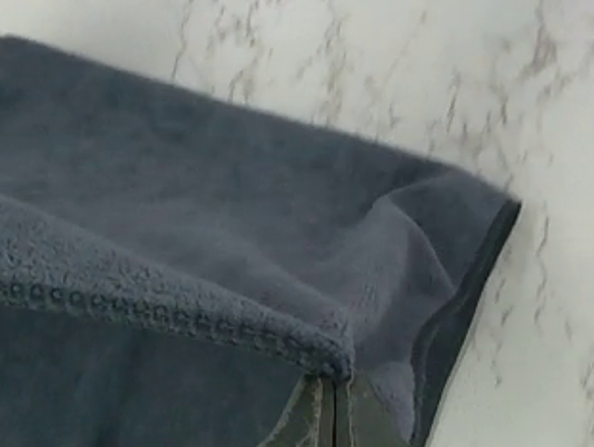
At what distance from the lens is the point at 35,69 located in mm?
446

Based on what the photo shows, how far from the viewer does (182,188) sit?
39.6cm

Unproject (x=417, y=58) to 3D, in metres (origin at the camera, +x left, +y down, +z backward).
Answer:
(-0.069, -0.093, -0.427)

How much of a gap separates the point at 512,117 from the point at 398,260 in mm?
117

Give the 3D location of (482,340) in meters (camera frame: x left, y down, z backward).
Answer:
(-0.094, 0.059, -0.369)

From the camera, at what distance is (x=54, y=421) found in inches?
15.31

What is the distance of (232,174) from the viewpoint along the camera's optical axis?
0.41m

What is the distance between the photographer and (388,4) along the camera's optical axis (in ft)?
1.45

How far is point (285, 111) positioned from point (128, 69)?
101 mm

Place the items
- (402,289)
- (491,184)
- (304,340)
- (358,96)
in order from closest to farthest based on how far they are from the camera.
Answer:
(304,340)
(402,289)
(491,184)
(358,96)

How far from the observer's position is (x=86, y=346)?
0.40 metres

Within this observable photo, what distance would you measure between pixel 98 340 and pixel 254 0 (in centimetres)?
21.8

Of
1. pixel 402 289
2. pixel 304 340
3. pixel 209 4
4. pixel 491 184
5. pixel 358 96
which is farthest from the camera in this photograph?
pixel 209 4

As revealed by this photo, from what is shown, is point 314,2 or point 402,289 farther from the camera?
point 314,2

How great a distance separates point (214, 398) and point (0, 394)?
120 mm

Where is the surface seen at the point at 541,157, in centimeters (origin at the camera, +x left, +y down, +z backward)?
(-13.1, -3.5, -39.5)

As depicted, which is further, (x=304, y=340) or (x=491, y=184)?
(x=491, y=184)

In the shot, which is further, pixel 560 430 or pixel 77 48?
pixel 77 48

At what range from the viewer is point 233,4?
45.9cm

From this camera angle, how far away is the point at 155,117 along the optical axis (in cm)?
43.4

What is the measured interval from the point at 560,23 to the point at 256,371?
25.5 cm

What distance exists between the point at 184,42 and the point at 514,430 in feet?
0.95

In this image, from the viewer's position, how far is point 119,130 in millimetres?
430
